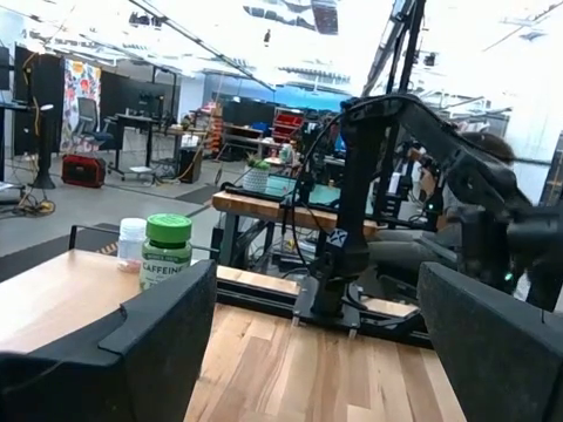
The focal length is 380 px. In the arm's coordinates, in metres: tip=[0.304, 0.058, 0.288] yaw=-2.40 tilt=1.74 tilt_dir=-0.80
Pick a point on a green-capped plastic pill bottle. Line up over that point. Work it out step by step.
Green-capped plastic pill bottle: at (167, 250)
Going straight down, the gripper lands: below the image
Error right in the image ≈ -0.123 m
Error up in the image ≈ 0.260 m
Image right, in the arm's axes = (cos(yaw), sin(yaw)) = (cos(-2.40), sin(-2.40)) = (-0.737, -0.675)
Image up, in the arm's axes = (-sin(yaw), cos(yaw)) = (0.675, -0.737)
Move = error right × image right + error up × image up = -0.123 × (-0.737, -0.675) + 0.260 × (0.675, -0.737) = (0.266, -0.109) m
Target = tip + move = (0.304, 0.058) + (0.266, -0.109) = (0.570, -0.051) m
Distance to move = √(0.266² + (-0.109)²) = 0.287 m
Lined up before the move (within 0.02 m)? 0.287 ≥ 0.02, so no
